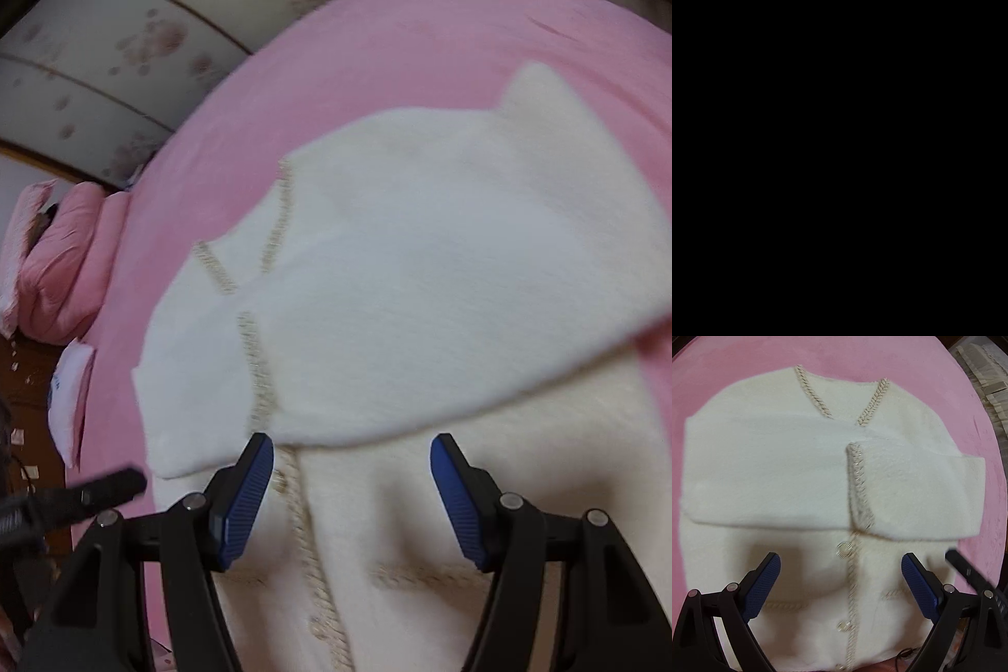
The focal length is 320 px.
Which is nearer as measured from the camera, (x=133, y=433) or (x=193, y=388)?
(x=193, y=388)

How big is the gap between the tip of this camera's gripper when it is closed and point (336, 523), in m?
0.094

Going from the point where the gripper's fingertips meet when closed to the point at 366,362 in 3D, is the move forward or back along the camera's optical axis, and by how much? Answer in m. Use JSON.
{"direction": "forward", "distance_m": 0.064}

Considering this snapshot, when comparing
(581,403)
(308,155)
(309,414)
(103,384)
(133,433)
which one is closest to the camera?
(581,403)

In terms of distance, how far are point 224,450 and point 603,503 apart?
0.908 feet

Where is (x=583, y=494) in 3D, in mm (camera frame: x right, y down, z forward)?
(120, 76, 104)

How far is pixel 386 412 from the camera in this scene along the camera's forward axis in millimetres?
178

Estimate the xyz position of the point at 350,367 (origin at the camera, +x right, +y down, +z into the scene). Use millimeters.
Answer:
(9, 20, 196)

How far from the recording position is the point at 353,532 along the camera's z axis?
17.1 cm

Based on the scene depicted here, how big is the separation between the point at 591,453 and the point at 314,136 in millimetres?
425

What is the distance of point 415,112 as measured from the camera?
23.1 cm

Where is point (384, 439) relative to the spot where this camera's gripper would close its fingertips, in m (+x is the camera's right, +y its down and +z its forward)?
(0.022, 0.017, 0.053)

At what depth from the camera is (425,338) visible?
173 mm

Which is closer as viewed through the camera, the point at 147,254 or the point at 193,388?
the point at 193,388

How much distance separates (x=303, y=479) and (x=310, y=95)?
53.2 cm

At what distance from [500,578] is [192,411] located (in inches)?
12.29

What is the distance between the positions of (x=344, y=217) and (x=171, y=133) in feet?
6.591

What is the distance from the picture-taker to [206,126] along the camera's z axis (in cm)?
72.3

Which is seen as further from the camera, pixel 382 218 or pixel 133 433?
pixel 133 433

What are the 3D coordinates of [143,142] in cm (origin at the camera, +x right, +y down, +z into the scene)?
(-123.2, -124.7, 145.2)

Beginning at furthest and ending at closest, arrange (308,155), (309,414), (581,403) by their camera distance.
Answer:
1. (308,155)
2. (309,414)
3. (581,403)

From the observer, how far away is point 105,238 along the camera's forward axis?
94.2 centimetres

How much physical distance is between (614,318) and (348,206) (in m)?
0.204

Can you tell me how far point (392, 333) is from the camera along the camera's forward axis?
0.186m

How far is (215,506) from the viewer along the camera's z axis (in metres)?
0.073

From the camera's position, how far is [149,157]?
4.832ft

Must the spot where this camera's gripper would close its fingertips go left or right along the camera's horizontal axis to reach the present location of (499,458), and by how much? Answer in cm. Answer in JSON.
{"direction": "right", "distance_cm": 7.6}
